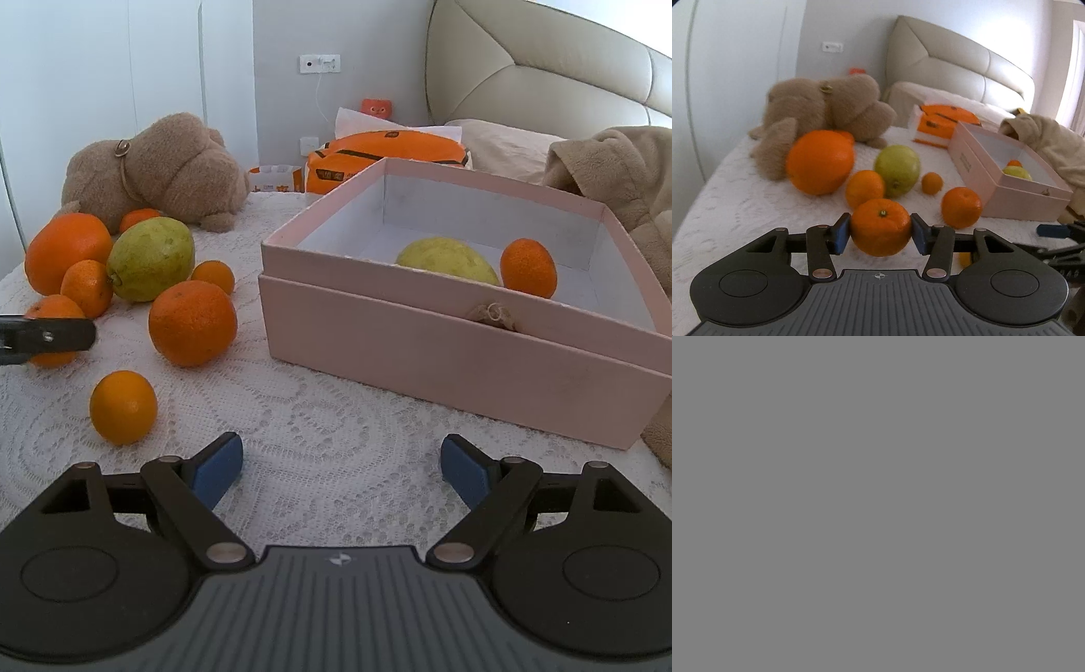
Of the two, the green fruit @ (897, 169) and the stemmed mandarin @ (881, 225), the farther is the green fruit.
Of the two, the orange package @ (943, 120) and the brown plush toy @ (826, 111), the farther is the orange package.
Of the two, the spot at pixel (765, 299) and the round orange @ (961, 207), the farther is the round orange @ (961, 207).
